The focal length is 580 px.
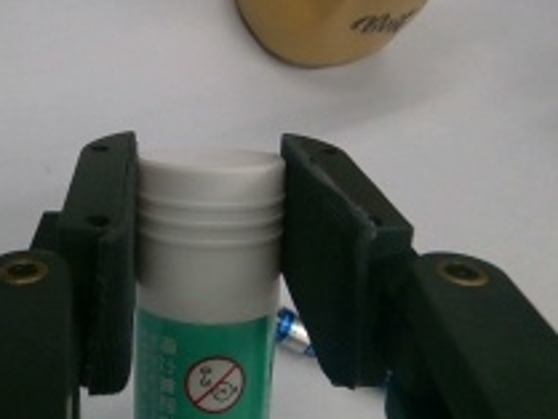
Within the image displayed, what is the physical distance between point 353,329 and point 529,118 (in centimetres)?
27.6

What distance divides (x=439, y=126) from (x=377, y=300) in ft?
0.72

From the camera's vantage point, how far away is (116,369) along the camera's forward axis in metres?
0.08

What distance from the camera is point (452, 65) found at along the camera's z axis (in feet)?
1.04

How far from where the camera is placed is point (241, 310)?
0.317ft

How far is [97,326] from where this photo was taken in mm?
73

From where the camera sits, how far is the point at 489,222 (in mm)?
276

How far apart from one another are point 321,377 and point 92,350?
0.452ft

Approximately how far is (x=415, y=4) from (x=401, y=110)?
5.1cm

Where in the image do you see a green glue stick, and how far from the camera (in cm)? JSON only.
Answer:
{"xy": [209, 380], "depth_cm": 9.6}

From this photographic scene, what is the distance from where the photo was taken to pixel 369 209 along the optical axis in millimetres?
85

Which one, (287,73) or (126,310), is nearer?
(126,310)

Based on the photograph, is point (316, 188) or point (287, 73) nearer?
point (316, 188)

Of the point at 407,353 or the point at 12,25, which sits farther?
the point at 12,25

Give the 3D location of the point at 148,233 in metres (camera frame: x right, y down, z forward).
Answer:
(-0.022, 0.004, 0.094)

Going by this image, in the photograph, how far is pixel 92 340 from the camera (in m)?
0.07

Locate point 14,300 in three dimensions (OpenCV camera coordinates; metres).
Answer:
(-0.030, 0.011, 0.063)

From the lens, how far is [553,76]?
1.169ft
